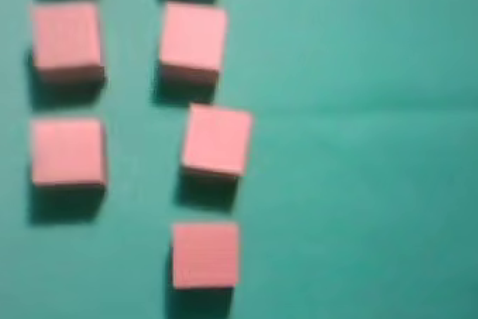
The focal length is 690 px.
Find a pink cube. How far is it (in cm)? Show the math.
Position in the image: (69, 146)
Edge pixels: (33, 152), (105, 152)
Apparent size = 105 − 33 = 72 px
Physical size ≈ 3.1 cm
Depth = focal length × physical size ÷ apparent size = 690 × 3.1 ÷ 72 = 29.7 cm
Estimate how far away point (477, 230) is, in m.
0.36
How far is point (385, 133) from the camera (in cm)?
35.7
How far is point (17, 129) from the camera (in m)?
0.33
